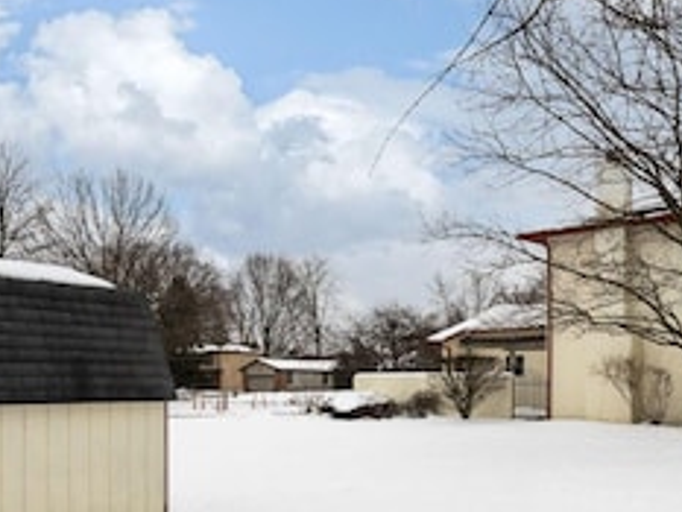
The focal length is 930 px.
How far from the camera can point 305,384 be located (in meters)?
64.1

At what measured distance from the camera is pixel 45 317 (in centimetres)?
778

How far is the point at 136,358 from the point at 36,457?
1.25m

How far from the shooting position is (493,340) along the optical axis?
30.9 metres

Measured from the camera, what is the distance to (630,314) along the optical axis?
23860 millimetres

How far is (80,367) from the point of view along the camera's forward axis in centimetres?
775

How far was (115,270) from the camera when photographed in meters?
43.6

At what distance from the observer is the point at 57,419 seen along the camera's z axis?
7605 millimetres

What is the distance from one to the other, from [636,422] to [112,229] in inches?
1104

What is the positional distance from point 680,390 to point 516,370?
6564mm

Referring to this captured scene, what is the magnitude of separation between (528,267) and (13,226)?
84.7 feet

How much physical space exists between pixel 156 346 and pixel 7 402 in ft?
5.42

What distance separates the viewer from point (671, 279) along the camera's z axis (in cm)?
2335

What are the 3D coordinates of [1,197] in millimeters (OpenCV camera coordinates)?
(-13664, -2177, 38311)

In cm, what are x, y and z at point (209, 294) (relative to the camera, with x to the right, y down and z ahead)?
(-923, 287, 6532)

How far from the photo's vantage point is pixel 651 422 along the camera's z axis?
76.7 ft

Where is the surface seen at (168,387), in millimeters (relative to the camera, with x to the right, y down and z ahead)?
(-1572, 1213, 8374)
